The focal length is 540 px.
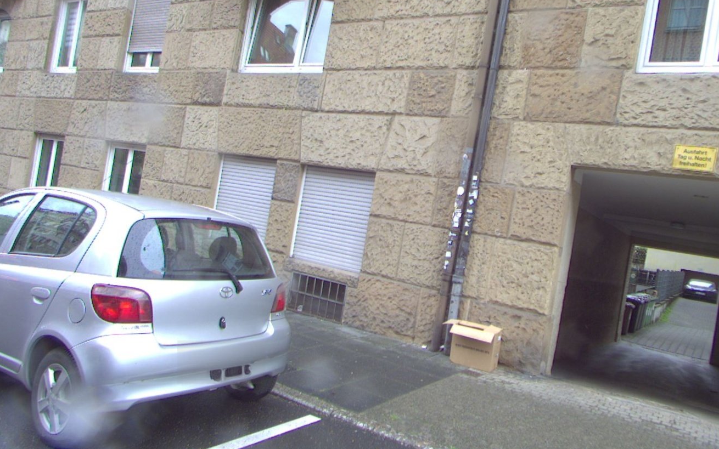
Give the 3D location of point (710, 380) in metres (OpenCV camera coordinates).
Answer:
(6.88, 2.94, 10.06)

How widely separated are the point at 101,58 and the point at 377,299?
8.40m

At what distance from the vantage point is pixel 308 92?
840 centimetres

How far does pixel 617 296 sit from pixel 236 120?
392 inches

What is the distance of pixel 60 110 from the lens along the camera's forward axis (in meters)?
12.6

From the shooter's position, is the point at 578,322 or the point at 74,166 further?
the point at 74,166

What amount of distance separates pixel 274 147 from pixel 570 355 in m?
6.40

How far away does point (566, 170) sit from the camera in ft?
19.9

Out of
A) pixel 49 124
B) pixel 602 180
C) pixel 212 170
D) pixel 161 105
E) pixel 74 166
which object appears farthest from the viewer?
pixel 49 124

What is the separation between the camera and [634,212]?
957 cm

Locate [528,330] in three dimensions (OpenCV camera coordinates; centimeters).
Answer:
(195, 118, 611)

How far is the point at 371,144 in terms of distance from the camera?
7.61 meters

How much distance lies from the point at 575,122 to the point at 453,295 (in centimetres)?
243

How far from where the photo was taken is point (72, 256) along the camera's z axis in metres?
4.13

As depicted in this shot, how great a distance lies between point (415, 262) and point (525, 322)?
1.63 meters

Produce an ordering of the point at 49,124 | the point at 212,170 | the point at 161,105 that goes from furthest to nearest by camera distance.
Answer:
the point at 49,124 > the point at 161,105 > the point at 212,170

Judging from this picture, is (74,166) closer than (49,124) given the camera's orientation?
Yes

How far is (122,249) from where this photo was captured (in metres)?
3.36

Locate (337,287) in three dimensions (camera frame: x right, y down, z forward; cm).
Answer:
(-31, 90, 809)

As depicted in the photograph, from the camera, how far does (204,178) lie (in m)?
9.58

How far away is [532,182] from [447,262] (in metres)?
1.39

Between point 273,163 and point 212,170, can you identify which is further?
point 212,170

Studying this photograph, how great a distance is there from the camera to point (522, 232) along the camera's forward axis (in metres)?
6.24
